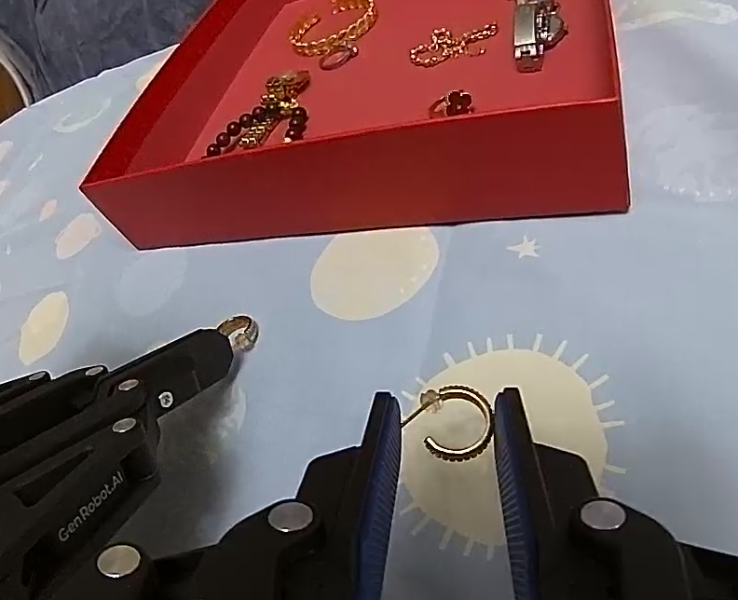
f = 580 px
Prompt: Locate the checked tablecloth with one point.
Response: No checked tablecloth in view, so I can't say.

Prompt: Compute the depth of the spot at pixel 436,226 in camera coordinates. [cm] Reply in plain English.
Response: Somewhere near 21.4 cm.

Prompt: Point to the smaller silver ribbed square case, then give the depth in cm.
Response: I can't see the smaller silver ribbed square case here.

Prompt: camera to the spot at pixel 198,586 distance pls
[cm] Reply in plain English.
Response: Looks like 7.4 cm.

